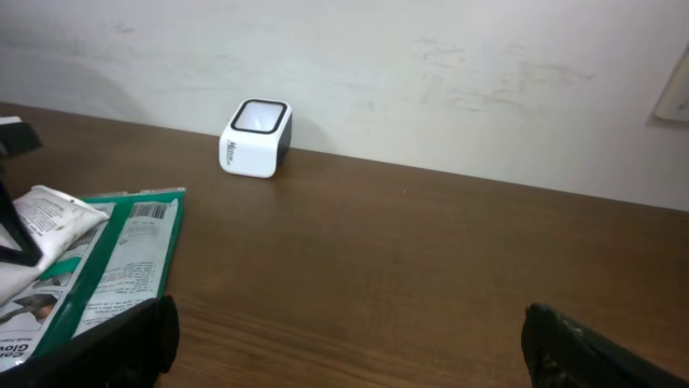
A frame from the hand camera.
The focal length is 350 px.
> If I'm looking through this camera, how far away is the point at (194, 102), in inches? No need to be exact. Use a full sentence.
The distance between the lens and the point at (194, 102) is 26 in.
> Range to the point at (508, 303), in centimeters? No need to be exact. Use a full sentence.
The range from the camera to the point at (508, 303) is 35 cm.
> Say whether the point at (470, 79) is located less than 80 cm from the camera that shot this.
Yep.
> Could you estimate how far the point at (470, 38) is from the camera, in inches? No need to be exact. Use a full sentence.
The range from the camera to the point at (470, 38) is 20 in.
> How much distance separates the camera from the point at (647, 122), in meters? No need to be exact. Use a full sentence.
The distance between the lens and the point at (647, 122) is 0.51 m.
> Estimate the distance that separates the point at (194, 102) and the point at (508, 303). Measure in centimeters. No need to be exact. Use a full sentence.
In the real scene, the point at (194, 102) and the point at (508, 303) are separated by 62 cm, point to point.
